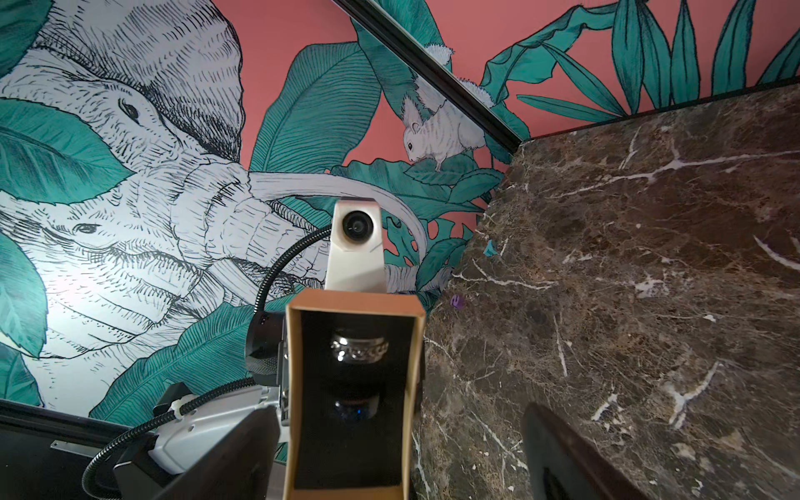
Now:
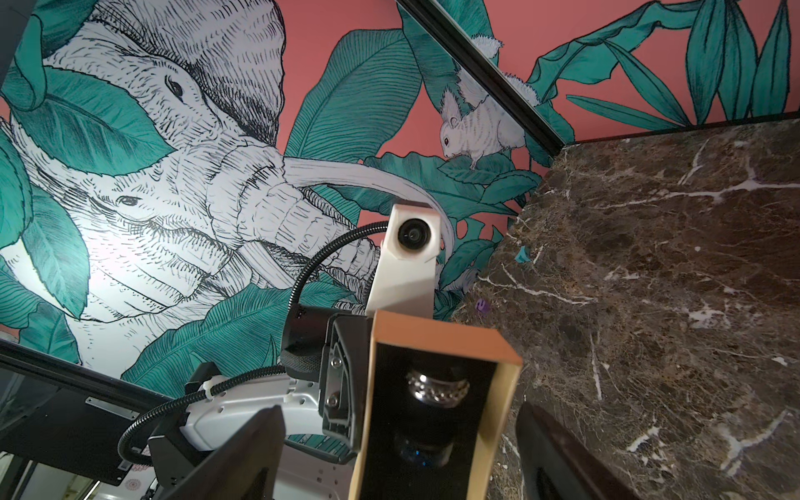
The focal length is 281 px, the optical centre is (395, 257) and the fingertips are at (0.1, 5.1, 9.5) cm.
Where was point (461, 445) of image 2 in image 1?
[391, 402]
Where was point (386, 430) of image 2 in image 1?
[316, 397]
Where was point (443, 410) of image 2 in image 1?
[367, 369]
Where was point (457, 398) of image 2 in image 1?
[375, 354]
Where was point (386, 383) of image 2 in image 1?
[313, 353]
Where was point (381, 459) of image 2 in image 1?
[318, 428]
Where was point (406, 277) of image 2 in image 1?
[355, 268]
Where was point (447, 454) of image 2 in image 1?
[374, 406]
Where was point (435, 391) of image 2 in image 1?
[353, 349]
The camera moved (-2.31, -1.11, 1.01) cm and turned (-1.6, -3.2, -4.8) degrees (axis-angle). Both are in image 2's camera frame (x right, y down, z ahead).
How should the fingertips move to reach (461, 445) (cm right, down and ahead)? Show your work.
Match in image 1: (391, 402)
Lens distortion: small
Corrected for the turn = (391, 402) rotated by (1.6, 3.2, 4.8) degrees = (395, 392)
Parallax in x = 395 − 461 = -66 px
Pixels from centre = 395 − 395 = 0 px
Depth = (focal length × move right − pixels from centre × move ahead) / parallax = (281 × (-2.31) − 0 × 1.01) / (-66) = (-649.11 − 0) / (-66) = -649.11 / (-66) = 9.8 cm
Right of the camera ≈ 2.3 cm
Down from the camera ≈ 6.1 cm
From the fingertips = (right, down, depth) − fingertips = (2.3, 6.1, 9.8) − (0.1, 5.1, 9.5) = (2.2, 1.0, 0.3) cm
If I closed now, would that point be between the fingertips? maybe
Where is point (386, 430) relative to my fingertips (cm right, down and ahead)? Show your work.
Match in image 1: (316, 397)
Lens distortion: small
Corrected for the turn = (316, 397) rotated by (1.6, 3.2, 4.8) degrees = (323, 379)
Parallax in x = 323 − 386 = -63 px
Pixels from centre = 323 − 395 = -72 px
Depth = (focal length × move right − pixels from centre × move ahead) / parallax = (281 × (-2.31) − (-72) × 1.01) / (-63) = (-649.11 − (-72.72)) / (-63) = -576.39 / (-63) = 9.1 cm
Right of the camera ≈ -0.3 cm
Down from the camera ≈ 5.2 cm
From the fingertips = (right, down, depth) − fingertips = (-0.3, 5.2, 9.1) − (0.1, 5.1, 9.5) = (-0.4, 0.1, -0.4) cm
If I closed now, would that point be between the fingertips? yes
